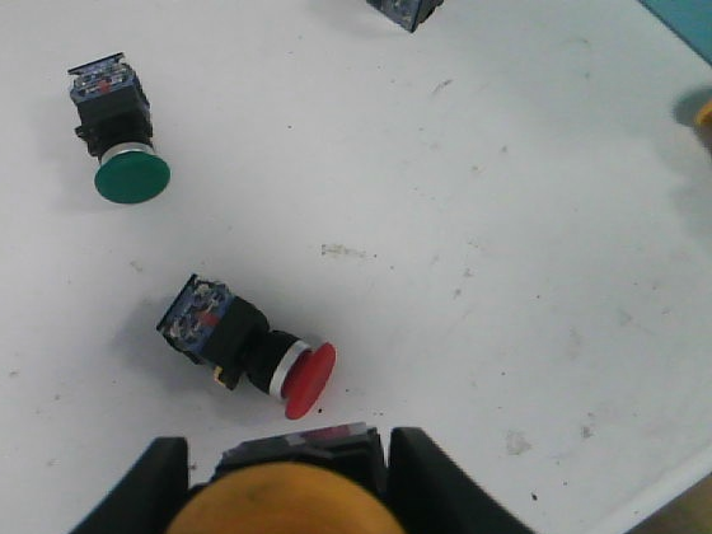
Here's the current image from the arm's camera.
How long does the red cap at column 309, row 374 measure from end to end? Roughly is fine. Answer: 3 cm end to end.
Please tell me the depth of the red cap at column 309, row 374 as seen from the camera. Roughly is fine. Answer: It's roughly 25 cm from the lens.
